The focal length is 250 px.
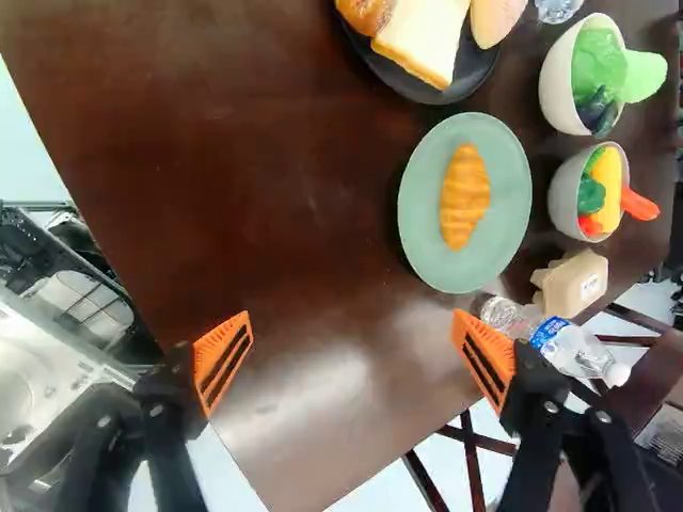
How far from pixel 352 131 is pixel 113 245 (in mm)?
275

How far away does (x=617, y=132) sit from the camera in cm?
51.7

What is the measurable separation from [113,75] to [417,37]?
0.31 m

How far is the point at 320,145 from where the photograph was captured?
0.30 meters

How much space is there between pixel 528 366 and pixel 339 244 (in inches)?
9.58

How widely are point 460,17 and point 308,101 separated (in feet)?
0.72

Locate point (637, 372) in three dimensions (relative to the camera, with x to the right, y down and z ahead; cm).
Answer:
(75.2, 28.4, 64.5)

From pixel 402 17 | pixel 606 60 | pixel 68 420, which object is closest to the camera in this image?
pixel 402 17

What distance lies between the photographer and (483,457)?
1546 mm

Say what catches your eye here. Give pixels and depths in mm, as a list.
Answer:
- white bread slice [421,40]: 294 mm
- green plate [421,236]: 370 mm
- black plate [471,79]: 345 mm
- golden croissant [466,196]: 343 mm
- small carton [571,286]: 443 mm

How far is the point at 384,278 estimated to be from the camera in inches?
14.39

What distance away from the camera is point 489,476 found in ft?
5.29

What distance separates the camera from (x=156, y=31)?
0.723 feet

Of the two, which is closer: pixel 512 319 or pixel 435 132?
pixel 435 132

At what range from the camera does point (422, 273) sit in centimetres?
37.0

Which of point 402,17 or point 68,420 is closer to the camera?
point 402,17

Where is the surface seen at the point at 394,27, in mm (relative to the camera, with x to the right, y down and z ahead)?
(47, -262, 278)

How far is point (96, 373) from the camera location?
0.41 meters
